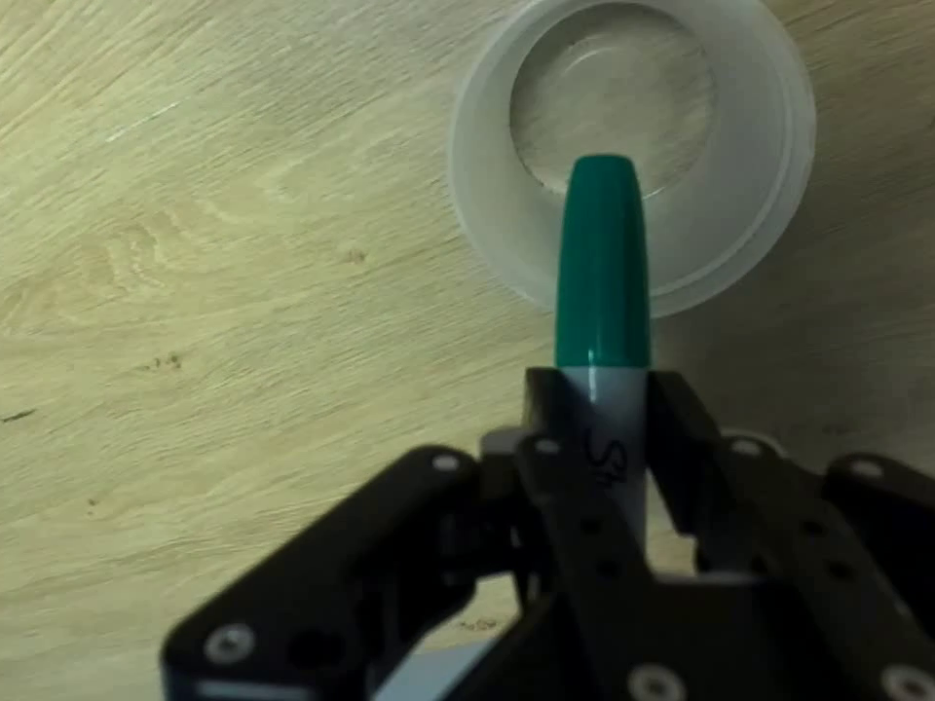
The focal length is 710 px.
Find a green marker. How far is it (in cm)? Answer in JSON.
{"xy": [600, 295], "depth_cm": 16.7}
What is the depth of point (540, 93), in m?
0.297
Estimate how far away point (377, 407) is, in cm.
38.6
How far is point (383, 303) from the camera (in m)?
0.355
